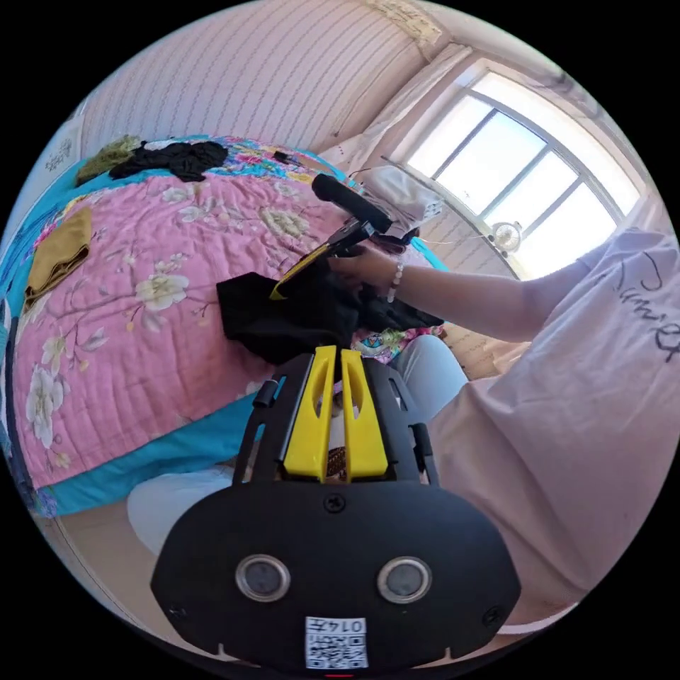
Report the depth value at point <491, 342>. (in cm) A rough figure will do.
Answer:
161
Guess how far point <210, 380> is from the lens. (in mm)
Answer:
296
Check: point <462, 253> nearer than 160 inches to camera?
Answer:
yes
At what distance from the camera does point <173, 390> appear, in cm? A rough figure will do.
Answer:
25
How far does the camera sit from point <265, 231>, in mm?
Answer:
547
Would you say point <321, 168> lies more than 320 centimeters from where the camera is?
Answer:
no
